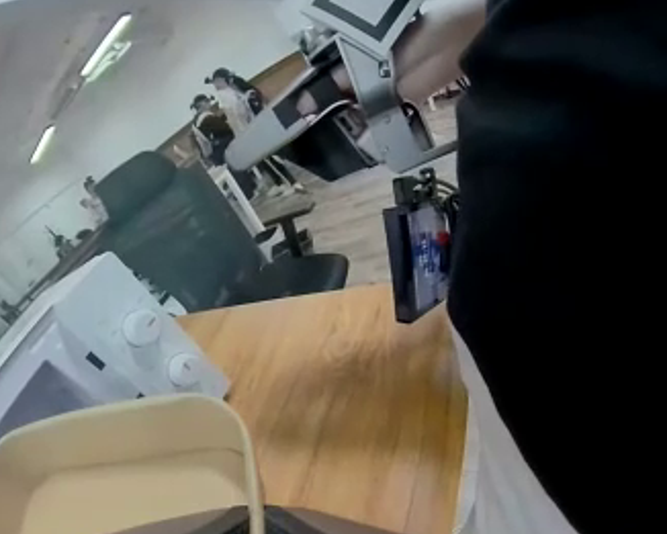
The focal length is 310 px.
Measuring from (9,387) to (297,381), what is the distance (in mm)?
323

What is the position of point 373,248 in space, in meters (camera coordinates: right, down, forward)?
(0.257, -0.121, 2.083)

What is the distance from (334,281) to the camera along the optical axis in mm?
1135

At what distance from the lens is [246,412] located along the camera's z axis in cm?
35.3

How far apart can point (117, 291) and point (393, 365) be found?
311mm

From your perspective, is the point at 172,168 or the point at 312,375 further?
the point at 172,168

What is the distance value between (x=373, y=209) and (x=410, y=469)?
2406mm

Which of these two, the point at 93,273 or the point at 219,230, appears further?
the point at 219,230

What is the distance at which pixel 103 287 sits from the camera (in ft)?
0.822

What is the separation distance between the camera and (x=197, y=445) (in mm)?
115

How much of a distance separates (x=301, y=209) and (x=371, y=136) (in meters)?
0.994

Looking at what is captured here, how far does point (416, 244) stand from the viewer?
0.258 m

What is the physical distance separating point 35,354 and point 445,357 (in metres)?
0.420

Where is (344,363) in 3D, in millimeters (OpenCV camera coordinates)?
(16, 116, 369)

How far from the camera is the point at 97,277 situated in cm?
24.7

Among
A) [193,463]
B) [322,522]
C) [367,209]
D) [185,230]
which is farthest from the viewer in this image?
[367,209]

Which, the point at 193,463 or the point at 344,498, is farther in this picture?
the point at 344,498

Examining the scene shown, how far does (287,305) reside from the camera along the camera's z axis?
518 millimetres

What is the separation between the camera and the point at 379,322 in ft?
1.334

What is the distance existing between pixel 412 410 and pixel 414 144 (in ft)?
0.772

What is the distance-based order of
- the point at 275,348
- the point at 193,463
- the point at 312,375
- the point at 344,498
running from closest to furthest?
the point at 193,463
the point at 344,498
the point at 312,375
the point at 275,348

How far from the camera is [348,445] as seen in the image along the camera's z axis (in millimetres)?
276

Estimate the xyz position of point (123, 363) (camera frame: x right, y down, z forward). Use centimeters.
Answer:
(-21.6, 9.1, 25.9)
